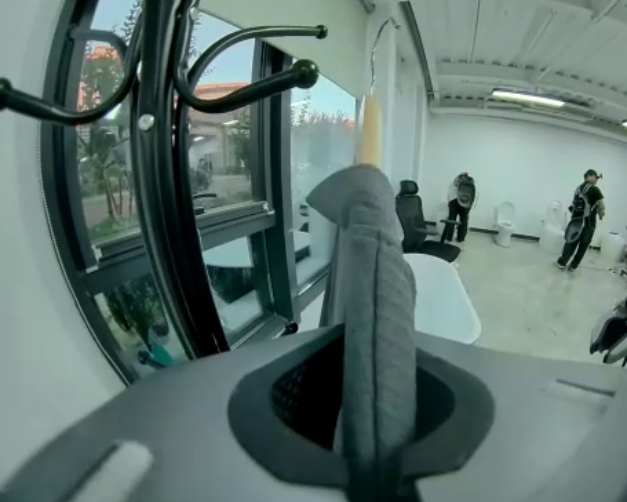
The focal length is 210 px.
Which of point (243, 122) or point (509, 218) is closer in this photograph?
point (243, 122)

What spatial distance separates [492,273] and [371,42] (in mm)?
2956

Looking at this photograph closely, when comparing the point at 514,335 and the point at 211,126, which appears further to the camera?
the point at 514,335

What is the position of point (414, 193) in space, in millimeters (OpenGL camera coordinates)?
(1149, 659, -2138)

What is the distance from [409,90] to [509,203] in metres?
3.073

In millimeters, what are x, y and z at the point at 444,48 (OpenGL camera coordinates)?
(1448, 2454, -1478)

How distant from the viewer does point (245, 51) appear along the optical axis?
1.969 feet

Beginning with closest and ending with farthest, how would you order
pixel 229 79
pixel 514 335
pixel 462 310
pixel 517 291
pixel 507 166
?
pixel 229 79 < pixel 462 310 < pixel 514 335 < pixel 517 291 < pixel 507 166

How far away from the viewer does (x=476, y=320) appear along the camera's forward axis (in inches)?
31.13

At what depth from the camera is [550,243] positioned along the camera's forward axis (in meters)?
2.389

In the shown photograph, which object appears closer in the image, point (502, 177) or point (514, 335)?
point (514, 335)

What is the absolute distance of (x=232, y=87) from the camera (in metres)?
0.628

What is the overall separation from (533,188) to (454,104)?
234.6 cm

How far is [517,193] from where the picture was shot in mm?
2690

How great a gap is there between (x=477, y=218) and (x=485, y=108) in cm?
222.4

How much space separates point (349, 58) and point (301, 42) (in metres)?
0.486

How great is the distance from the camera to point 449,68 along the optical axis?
178.5cm

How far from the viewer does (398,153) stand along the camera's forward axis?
2.018m

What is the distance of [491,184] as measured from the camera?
115.68 inches

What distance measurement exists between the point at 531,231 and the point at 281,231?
4844 millimetres

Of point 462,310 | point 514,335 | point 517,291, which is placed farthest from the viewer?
point 517,291

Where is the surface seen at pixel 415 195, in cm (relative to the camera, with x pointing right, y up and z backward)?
(118.7, 65.5, -217.7)

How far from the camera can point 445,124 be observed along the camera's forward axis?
9.941 feet
